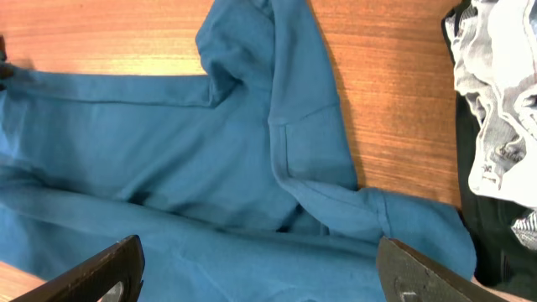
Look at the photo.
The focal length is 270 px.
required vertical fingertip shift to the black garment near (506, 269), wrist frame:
3.6 inches down.
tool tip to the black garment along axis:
2.9 inches.
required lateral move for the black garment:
Right.
